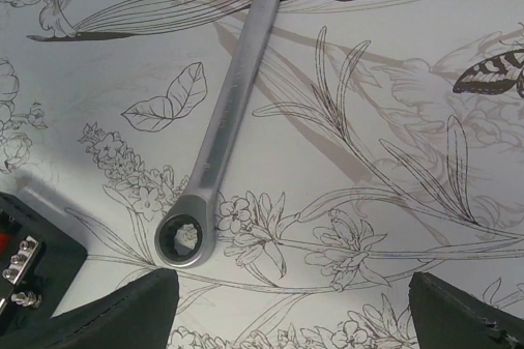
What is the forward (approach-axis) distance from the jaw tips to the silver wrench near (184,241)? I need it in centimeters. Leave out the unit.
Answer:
7.6
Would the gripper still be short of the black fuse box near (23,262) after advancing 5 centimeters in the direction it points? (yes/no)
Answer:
Yes
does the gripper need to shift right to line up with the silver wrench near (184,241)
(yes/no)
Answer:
No
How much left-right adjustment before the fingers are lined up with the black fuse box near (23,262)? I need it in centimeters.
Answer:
left by 16.3
